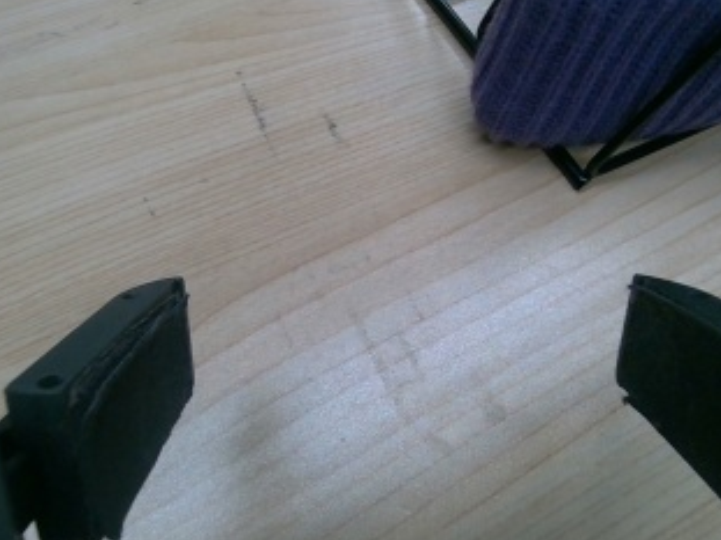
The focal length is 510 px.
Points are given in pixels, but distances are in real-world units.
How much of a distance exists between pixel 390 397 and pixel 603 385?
2.24 inches

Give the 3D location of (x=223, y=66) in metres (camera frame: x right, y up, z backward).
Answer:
(-0.050, 0.074, -0.182)

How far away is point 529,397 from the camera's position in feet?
0.440

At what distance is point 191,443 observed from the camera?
5.14 inches

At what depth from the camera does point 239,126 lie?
0.171 m

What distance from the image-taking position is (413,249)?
0.152 metres

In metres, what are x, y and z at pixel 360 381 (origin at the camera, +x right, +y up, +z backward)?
(0.000, -0.030, -0.136)

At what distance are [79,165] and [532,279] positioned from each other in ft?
0.491

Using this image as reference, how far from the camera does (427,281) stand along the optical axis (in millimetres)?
147

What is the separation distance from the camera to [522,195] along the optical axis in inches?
6.24

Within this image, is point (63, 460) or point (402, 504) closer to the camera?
point (63, 460)

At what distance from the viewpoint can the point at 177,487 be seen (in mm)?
126

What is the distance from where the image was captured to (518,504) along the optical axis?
0.406 ft

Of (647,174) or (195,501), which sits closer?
(195,501)

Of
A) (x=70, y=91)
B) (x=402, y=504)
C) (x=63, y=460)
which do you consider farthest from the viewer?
(x=70, y=91)

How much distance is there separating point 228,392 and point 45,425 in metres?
0.078

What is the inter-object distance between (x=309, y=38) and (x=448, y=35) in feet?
0.169

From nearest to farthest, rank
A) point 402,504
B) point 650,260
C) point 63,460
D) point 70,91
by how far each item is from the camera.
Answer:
point 63,460, point 402,504, point 650,260, point 70,91

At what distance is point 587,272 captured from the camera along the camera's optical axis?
0.485 ft

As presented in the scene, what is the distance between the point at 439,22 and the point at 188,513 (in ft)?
0.598

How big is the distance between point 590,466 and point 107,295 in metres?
0.141

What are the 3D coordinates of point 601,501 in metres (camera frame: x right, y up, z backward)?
(0.059, -0.057, -0.123)

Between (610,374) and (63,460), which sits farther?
(610,374)
